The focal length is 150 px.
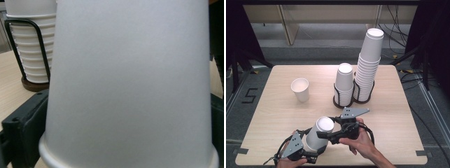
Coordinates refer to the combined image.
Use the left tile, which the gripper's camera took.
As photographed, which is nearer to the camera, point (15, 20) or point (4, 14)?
point (15, 20)

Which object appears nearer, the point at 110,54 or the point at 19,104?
the point at 110,54

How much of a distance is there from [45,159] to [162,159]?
0.048 metres

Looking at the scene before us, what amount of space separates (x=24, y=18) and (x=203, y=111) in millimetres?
271

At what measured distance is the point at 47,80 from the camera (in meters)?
0.289

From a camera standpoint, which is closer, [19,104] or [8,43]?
[19,104]

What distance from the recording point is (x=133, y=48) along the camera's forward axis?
51 millimetres

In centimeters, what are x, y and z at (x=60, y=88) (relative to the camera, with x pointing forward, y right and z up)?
(6.0, -2.1, -0.2)

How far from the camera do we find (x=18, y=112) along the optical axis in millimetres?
68

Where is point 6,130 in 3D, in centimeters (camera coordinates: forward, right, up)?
(6.1, -4.4, -1.9)

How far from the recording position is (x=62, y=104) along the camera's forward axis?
0.060m

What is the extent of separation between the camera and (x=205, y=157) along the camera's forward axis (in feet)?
0.203

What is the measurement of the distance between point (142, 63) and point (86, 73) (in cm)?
2.0

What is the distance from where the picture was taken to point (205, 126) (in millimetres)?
62

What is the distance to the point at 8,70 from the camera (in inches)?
14.80

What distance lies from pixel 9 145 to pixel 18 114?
13 mm

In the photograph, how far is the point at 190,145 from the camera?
57 mm

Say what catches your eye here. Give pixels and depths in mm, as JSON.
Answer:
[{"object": "cup", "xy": [128, 86], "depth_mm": 51}]
